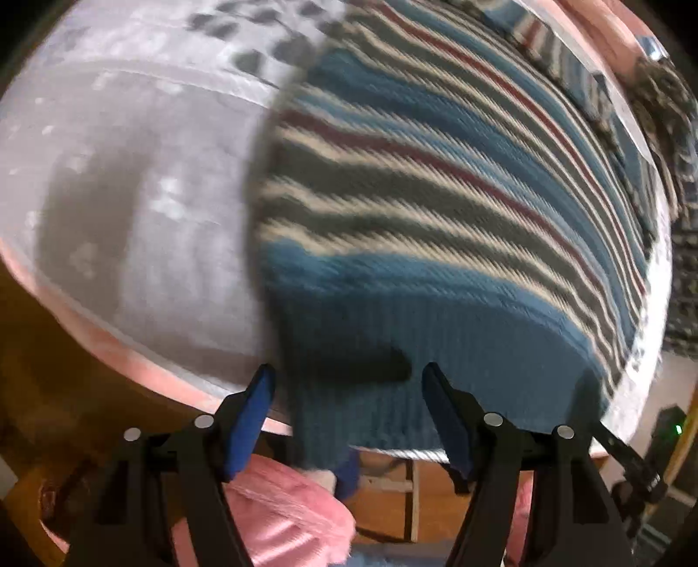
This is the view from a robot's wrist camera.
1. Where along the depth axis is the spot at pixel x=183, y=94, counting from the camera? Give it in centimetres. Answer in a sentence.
The spot at pixel x=183, y=94 appears at a camera distance of 9 centimetres.
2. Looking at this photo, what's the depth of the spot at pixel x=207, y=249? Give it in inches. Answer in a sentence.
Along the camera's viewing axis, the spot at pixel x=207, y=249 is 5 inches out.
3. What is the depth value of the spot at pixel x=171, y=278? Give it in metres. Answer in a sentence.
Looking through the camera, the spot at pixel x=171, y=278 is about 0.12 metres away.
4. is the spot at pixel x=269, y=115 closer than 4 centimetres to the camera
No.
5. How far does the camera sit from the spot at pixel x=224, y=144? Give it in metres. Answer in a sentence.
The distance from the camera to the spot at pixel x=224, y=144 is 0.11 metres.
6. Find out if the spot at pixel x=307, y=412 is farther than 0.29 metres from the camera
No.
